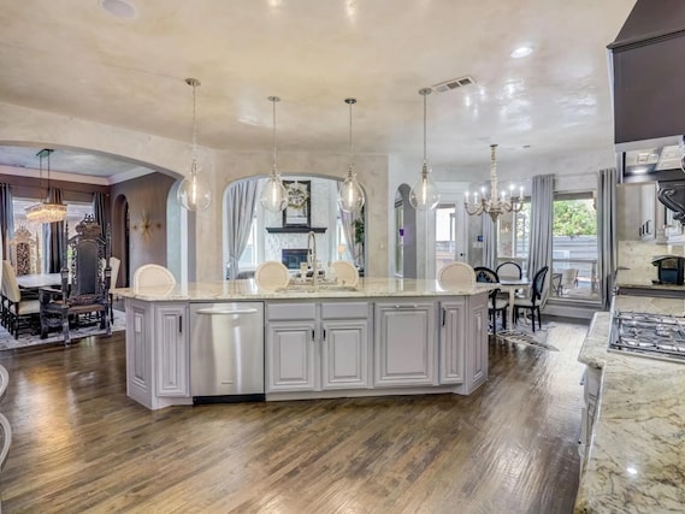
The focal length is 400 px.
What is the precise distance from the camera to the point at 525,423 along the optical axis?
297 cm

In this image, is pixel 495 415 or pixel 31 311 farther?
pixel 31 311

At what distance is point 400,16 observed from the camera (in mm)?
2558

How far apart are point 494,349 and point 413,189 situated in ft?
7.58

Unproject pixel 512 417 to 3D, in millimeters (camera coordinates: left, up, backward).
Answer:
(-1308, -1234, -3073)

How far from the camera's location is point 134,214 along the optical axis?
8.42 metres

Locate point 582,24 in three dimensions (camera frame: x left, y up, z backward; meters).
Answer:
(-1.61, 1.56, -2.68)

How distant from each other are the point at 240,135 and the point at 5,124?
250 cm

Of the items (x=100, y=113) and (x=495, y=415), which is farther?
(x=100, y=113)

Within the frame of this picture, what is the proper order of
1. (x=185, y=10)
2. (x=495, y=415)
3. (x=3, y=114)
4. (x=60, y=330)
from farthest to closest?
(x=60, y=330) > (x=3, y=114) > (x=495, y=415) > (x=185, y=10)

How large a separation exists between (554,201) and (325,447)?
654 centimetres

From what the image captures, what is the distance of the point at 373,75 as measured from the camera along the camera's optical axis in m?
3.48

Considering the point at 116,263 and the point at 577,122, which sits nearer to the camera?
the point at 577,122

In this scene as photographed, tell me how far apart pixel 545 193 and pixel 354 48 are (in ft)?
18.1

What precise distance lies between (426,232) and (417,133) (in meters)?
2.57

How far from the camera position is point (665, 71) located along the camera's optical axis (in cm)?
116

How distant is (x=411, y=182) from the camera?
733cm

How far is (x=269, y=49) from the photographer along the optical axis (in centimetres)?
301

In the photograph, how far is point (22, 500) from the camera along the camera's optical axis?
204 centimetres

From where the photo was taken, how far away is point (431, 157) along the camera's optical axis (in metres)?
6.93

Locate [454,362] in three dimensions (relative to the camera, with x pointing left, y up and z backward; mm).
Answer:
(-974, -922, -3465)

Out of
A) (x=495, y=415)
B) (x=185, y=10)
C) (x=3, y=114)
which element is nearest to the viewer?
(x=185, y=10)

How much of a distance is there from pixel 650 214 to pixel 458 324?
4.11 m
